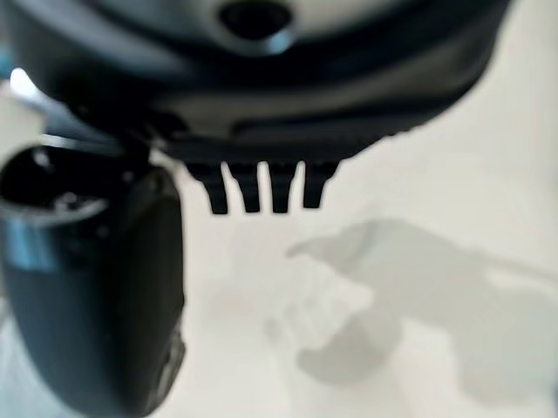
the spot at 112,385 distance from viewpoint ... 9.5 centimetres.
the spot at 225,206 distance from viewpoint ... 13.5 centimetres.
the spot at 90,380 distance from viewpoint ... 8.9 centimetres.
